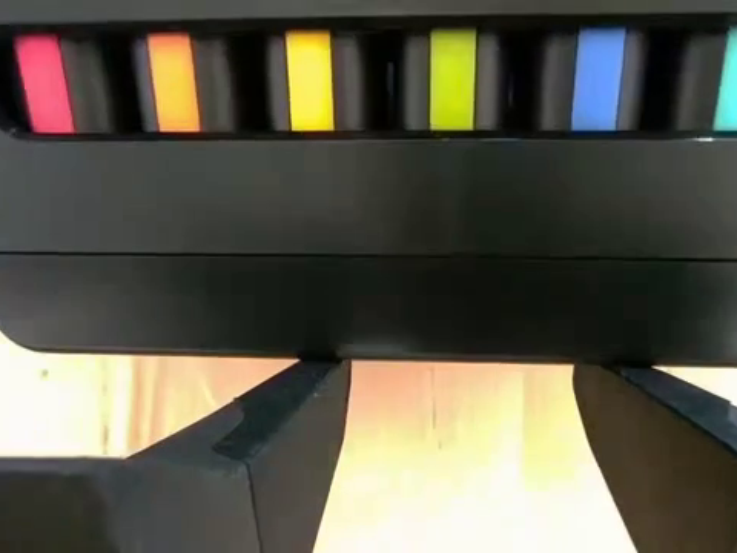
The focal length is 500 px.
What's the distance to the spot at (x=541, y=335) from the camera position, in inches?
About 3.2 inches
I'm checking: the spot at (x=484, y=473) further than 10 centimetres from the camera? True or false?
True
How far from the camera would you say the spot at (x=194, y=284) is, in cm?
About 8.7 centimetres
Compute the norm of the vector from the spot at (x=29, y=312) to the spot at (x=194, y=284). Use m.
About 0.032 metres
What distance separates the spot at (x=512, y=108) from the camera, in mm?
About 76 millimetres
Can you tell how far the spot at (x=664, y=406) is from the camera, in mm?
About 69 millimetres
